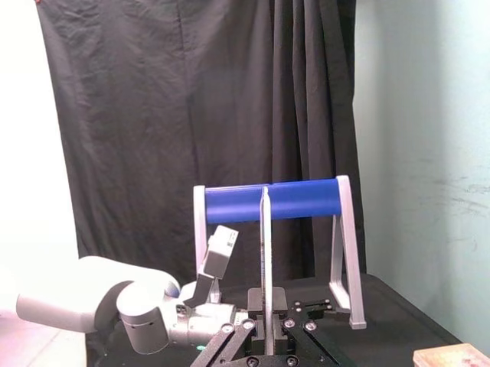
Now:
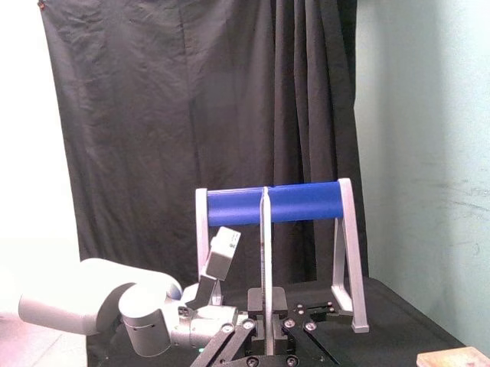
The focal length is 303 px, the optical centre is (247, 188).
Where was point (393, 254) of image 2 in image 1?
[390, 251]
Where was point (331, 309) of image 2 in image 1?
[329, 306]
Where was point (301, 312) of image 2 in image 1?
[298, 309]
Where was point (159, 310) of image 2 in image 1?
[157, 308]
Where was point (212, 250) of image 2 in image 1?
[210, 249]
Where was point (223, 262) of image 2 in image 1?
[221, 261]
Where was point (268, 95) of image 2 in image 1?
[266, 92]
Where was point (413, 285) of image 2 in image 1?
[410, 281]
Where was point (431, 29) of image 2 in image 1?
[430, 25]
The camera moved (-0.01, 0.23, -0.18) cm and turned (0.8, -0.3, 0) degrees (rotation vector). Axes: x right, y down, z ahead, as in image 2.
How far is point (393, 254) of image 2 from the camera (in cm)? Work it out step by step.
In image 1: (390, 251)
Lens distortion: small
With the camera's turn undone = (390, 251) rotated by (-0.8, 0.3, 0) degrees = (392, 256)
Disparity in y = 256 - 254 = 2 px, too small to triangulate
Depth by eye ~ 118.6 cm
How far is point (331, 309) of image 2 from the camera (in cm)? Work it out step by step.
In image 1: (329, 306)
Lens distortion: small
With the camera's turn undone = (329, 306) rotated by (-0.8, 0.3, 0) degrees = (331, 311)
Disparity in y = 311 - 309 = 2 px, too small to triangulate
Depth by eye ~ 39.8 cm
